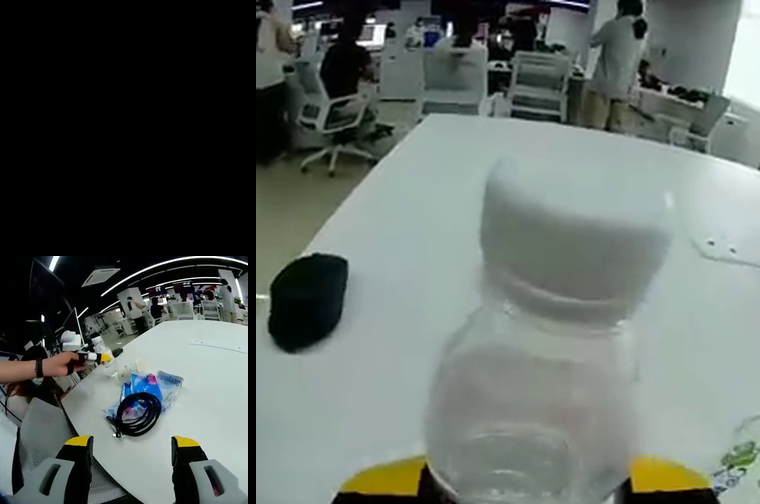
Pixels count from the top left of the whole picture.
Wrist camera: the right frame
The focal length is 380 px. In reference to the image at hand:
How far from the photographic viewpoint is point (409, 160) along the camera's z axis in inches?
23.05

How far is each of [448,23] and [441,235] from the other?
10.102 feet

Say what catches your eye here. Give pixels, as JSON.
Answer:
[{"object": "clear plastic bottle", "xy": [533, 387]}, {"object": "white table", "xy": [480, 210]}]

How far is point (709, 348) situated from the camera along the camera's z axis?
277mm

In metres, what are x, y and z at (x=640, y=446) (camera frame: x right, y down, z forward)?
(0.082, 0.119, 0.198)

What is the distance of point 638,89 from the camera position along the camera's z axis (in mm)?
2943

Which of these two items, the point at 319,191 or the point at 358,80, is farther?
the point at 358,80

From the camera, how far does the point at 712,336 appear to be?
0.956ft

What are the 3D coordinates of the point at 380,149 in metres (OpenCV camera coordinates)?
(-1.022, -0.840, 2.832)

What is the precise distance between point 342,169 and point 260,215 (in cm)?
79.4

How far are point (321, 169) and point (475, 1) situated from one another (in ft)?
6.013

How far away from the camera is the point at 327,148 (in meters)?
2.559

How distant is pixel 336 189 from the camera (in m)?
2.301

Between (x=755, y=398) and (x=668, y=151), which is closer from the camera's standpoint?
(x=755, y=398)

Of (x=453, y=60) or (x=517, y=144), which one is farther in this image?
(x=453, y=60)

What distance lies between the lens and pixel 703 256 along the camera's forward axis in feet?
1.361

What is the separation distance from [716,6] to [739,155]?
279.2 cm

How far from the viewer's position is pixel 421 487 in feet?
0.275
